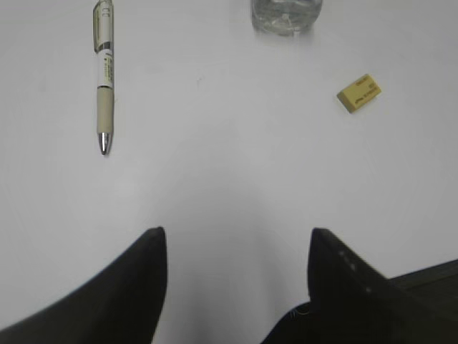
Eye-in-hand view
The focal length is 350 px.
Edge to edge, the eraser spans two centimetres.
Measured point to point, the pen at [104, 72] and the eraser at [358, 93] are twenty-two centimetres apart.
